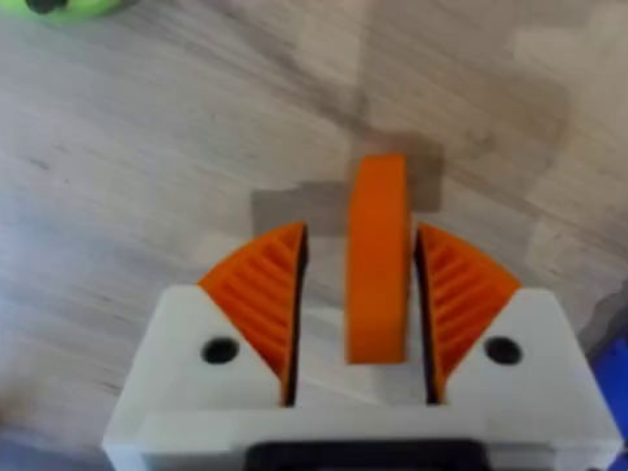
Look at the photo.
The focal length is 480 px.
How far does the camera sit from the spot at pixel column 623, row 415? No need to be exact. 24 cm
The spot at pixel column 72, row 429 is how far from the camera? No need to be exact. 31 cm
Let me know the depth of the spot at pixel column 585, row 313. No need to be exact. 25 cm
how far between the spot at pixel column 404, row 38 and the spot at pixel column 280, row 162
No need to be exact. 8 cm
